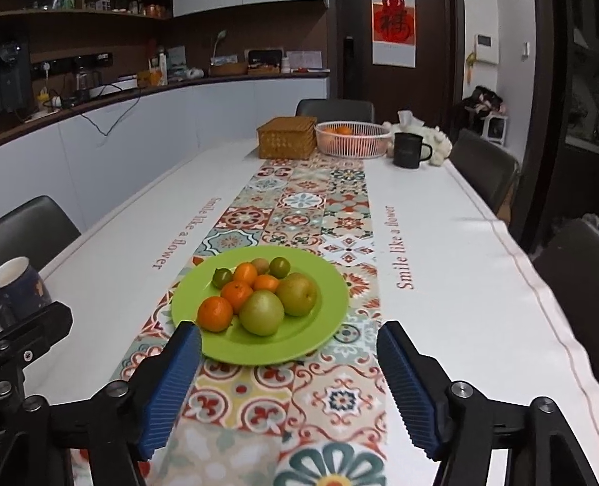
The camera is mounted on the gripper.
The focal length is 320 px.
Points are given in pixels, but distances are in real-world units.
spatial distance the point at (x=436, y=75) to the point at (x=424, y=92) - 17 cm
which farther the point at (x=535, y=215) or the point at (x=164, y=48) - The point at (x=164, y=48)
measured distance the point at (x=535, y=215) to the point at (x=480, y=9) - 149 cm
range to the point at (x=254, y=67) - 184 cm
